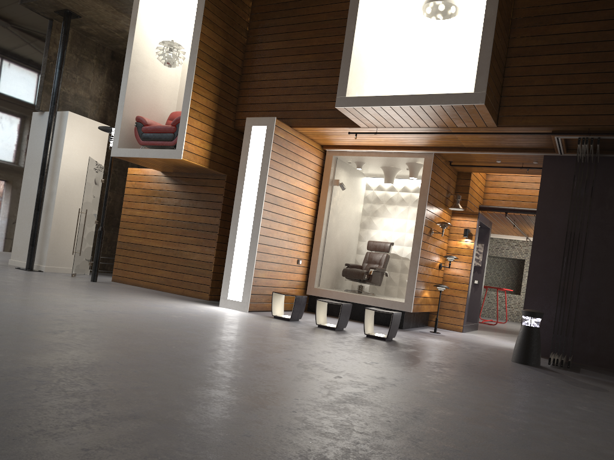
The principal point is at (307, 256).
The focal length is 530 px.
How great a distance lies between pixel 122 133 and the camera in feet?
29.6

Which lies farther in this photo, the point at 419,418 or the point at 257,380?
the point at 257,380

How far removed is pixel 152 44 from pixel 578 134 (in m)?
7.07

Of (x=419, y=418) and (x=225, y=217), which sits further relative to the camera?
(x=225, y=217)

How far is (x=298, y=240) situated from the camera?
9361 millimetres

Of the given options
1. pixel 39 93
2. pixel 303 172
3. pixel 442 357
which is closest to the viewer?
pixel 442 357

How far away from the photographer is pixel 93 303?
261 inches

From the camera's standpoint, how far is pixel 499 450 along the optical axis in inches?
114

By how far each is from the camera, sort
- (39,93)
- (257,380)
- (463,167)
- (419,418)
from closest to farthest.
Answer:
(419,418), (257,380), (463,167), (39,93)

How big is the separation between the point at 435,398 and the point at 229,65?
23.0ft

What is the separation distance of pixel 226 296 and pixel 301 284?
1.67 m

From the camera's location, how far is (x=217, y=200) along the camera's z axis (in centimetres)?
935

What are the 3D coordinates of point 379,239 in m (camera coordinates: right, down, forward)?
(1.49, -0.36, 10.98)

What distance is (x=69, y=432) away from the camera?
89.3 inches

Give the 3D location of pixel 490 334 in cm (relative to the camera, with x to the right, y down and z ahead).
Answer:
(367, 156, 1062)

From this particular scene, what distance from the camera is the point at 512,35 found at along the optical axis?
23.5 ft

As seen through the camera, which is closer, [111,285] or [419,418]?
[419,418]

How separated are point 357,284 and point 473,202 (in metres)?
2.88

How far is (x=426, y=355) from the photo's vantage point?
6240mm

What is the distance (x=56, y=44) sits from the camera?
428 inches

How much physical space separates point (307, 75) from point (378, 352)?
4.94 m

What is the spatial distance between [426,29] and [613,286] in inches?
192

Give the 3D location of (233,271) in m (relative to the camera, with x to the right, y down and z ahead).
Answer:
(-1.17, 0.23, 8.46)
